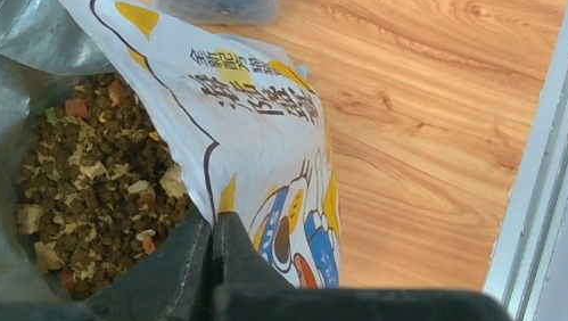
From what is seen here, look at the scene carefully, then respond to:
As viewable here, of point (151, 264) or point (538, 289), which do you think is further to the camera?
point (538, 289)

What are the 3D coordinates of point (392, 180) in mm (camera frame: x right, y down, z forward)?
(98, 18, 461)

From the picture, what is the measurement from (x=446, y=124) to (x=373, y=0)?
13.4 centimetres

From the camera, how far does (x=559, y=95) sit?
0.507 meters

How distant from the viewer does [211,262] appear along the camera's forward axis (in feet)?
0.337

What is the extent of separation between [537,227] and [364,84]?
0.235m

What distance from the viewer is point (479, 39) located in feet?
1.580

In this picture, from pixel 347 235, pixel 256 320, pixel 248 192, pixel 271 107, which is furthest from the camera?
pixel 347 235

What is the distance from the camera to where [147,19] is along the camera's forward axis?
0.176 meters

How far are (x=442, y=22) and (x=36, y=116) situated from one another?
38.0cm

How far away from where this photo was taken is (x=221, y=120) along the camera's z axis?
0.165 meters

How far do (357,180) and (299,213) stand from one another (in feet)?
0.816

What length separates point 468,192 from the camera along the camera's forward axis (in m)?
0.472

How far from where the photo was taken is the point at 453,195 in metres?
0.470

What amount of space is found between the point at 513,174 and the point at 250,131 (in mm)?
379

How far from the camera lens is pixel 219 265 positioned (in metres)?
0.099

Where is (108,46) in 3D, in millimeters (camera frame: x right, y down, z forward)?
(-55, -36, 149)

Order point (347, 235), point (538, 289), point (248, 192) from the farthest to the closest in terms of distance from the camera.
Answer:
1. point (538, 289)
2. point (347, 235)
3. point (248, 192)

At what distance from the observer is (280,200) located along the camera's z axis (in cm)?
19.0

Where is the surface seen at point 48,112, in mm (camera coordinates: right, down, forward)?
(-123, -25, 243)

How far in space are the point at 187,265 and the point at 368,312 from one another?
0.068 m

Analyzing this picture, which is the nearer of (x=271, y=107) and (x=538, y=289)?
(x=271, y=107)

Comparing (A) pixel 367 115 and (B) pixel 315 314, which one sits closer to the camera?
(B) pixel 315 314
